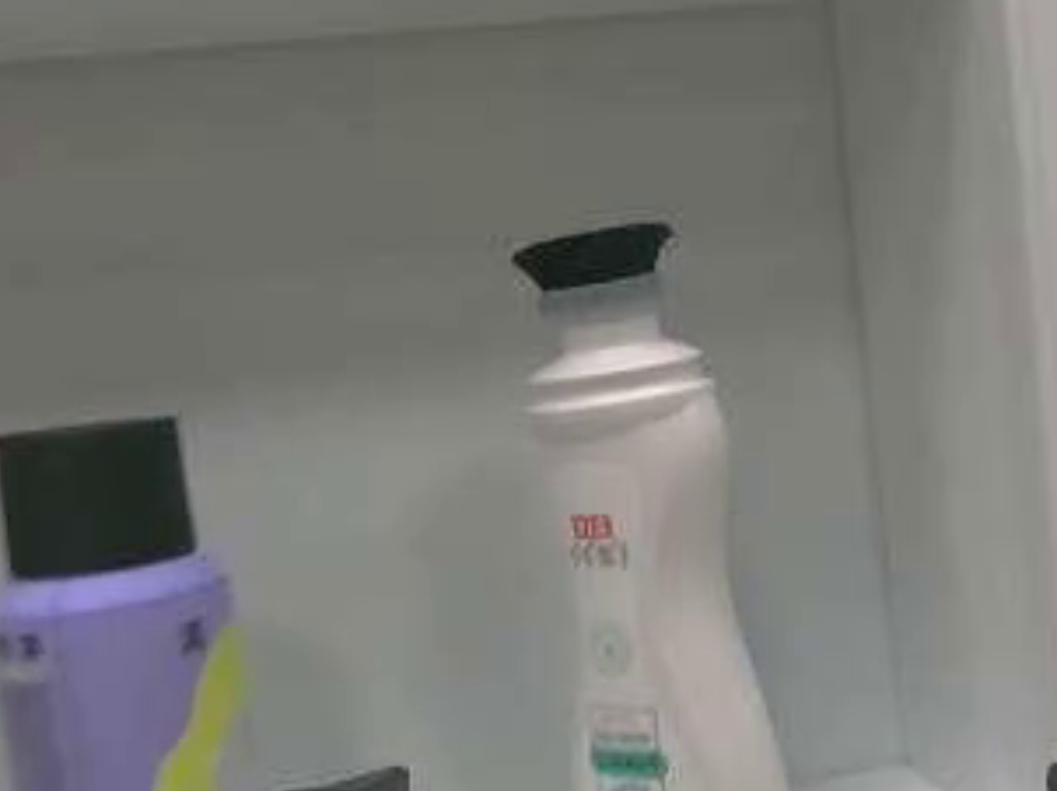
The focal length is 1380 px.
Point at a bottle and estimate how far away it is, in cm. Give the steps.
Position in the image: (113, 642)
Edge pixels: (3, 730), (242, 692)
Span in the image = √((242 − 3)² + (730 − 692)²) = 242 px
True span ≈ 4.4 cm
Distance = focal length × true span ÷ span in the image = 1380 × 4.4 ÷ 242 = 25.1 cm
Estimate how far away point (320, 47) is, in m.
0.337
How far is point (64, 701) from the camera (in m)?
0.252
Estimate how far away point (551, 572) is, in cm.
36.4
